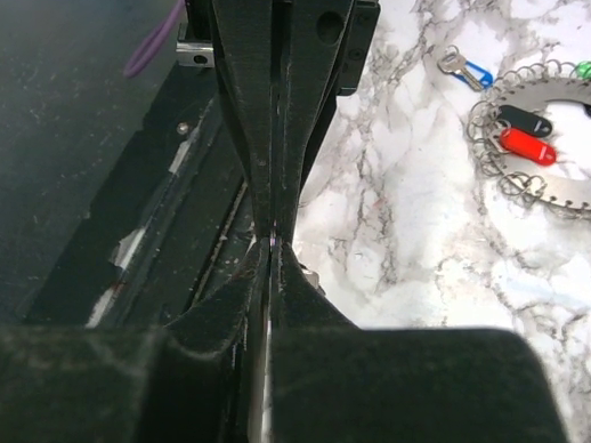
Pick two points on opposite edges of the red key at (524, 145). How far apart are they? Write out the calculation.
Actual size ≈ 4.8 cm
Opposite edges: (501, 135), (555, 159)
Size in pixels = sqrt((555 - 501)^2 + (159 - 135)^2) = 59 px
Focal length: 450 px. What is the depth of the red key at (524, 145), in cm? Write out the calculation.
Depth = focal length * actual size / size in pixels = 450 * 4.8 / 59 = 36.6 cm
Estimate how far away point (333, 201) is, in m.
0.38
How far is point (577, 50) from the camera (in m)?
0.43
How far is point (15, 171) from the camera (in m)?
0.43
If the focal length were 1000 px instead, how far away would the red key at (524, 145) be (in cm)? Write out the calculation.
Depth = focal length * actual size / size in pixels = 1000 * 4.8 / 59 = 81.4 cm
